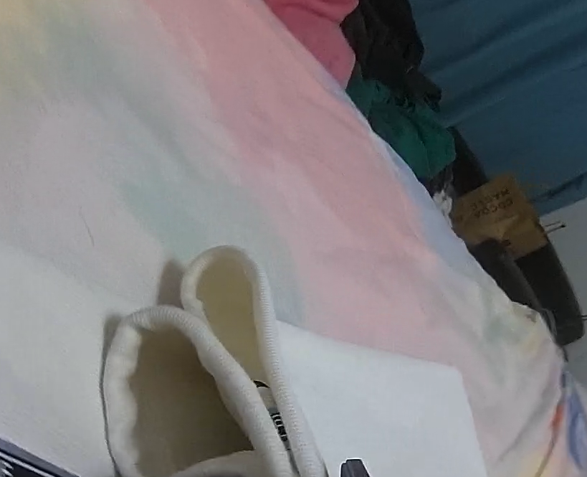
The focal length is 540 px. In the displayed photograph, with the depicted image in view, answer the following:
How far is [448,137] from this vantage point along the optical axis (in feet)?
4.282

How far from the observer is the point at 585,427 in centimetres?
101.0

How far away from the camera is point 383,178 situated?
1.716 feet

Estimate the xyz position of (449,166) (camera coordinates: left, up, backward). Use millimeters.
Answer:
(-401, 198, -1352)

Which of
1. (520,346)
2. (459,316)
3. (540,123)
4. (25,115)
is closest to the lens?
(25,115)

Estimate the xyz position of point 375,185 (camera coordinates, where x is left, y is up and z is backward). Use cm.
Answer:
(-7.7, 5.1, -50.1)

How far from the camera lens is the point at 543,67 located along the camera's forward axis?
63.28 inches

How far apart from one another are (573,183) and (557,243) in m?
0.258

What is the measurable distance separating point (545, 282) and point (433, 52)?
860 millimetres

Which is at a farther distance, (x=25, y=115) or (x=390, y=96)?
(x=390, y=96)

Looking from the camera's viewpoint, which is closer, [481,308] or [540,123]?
[481,308]

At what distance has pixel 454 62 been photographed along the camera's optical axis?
1641mm

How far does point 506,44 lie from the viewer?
157.5 centimetres

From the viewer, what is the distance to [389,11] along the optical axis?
1.399 metres

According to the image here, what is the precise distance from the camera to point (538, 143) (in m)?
1.823

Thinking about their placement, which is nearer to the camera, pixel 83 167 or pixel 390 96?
pixel 83 167

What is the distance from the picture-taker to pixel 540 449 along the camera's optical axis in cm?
66.4

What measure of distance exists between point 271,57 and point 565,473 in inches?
30.13

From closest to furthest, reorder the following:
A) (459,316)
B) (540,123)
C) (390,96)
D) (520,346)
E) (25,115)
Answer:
(25,115) < (459,316) < (520,346) < (390,96) < (540,123)

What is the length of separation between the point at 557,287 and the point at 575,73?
75.6 cm

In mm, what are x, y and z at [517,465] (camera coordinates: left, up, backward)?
(-271, -261, -556)

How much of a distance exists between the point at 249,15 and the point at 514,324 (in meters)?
0.619

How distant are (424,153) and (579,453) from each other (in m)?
0.766
